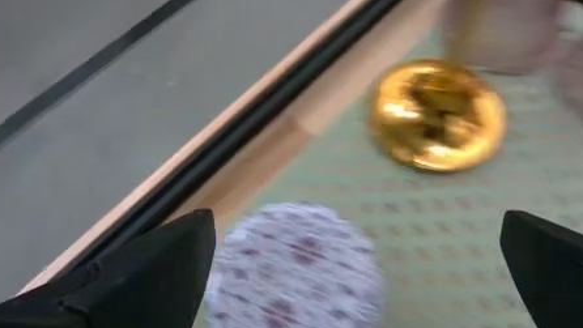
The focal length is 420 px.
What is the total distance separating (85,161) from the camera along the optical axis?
4.681ft

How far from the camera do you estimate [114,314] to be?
6.7 centimetres

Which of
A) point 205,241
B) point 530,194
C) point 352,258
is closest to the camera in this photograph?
point 205,241

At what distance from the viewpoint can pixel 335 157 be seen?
0.744 feet

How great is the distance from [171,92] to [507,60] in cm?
141.9

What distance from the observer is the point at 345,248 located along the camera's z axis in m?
0.146

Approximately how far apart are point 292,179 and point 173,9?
5.466 ft

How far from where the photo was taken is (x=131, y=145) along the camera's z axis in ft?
4.709

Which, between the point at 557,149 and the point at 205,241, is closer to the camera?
the point at 205,241

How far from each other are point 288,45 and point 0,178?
3.458 feet

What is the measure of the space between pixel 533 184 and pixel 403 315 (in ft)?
0.314

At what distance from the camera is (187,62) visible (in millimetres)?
1568

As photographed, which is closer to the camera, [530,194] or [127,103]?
[530,194]

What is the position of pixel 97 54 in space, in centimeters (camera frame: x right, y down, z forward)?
(-72.7, -41.4, 163.4)

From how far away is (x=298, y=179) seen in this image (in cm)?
22.0

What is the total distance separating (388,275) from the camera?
0.645 ft

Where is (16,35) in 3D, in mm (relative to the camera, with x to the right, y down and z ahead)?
(-1084, -508, 1731)

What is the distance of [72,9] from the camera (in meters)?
1.763

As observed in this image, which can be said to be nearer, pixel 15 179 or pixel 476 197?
pixel 476 197

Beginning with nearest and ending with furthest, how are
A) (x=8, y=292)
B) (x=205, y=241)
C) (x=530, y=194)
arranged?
(x=205, y=241)
(x=530, y=194)
(x=8, y=292)

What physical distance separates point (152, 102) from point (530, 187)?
144.7cm

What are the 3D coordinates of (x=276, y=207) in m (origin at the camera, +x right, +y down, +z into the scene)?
(-0.005, 0.016, 0.156)

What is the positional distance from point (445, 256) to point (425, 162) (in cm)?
4.6
